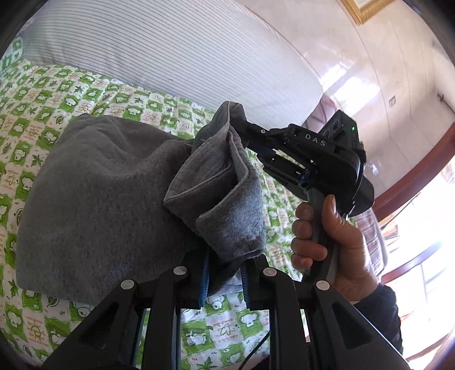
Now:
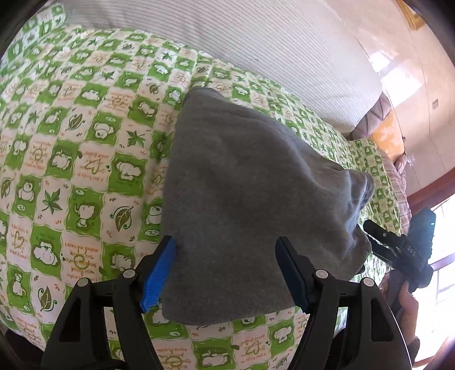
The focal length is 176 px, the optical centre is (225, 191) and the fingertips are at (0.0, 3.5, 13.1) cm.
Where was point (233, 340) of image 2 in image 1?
[71, 327]
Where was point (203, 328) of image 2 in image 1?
[51, 307]
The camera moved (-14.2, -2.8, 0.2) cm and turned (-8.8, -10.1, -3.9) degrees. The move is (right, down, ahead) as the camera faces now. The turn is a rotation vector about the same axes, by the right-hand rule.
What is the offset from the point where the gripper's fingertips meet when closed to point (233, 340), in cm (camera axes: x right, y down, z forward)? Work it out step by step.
Match in image 1: (71, 327)
Lens distortion: too large to triangulate
Depth by eye ≈ 11.3 cm
Right of the camera ≈ 0.7 cm
Down from the camera ≈ 13.1 cm
From the fingertips = (right, down, depth) − fingertips = (0.7, 13.1, 11.3) − (0.0, 3.5, 13.1) = (0.7, 9.6, -1.8) cm
If I closed now, would that point be between the fingertips? no
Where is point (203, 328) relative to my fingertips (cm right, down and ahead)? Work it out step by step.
Match in image 1: (51, 307)
Lens distortion: too large to triangulate
Depth by eye ≈ 11.4 cm
Right of the camera ≈ -1.9 cm
Down from the camera ≈ 11.5 cm
From the fingertips = (right, down, depth) − fingertips = (-1.9, 11.5, 11.4) − (0.0, 3.5, 13.1) = (-1.9, 8.0, -1.7) cm
If I closed now, would that point be between the fingertips? no
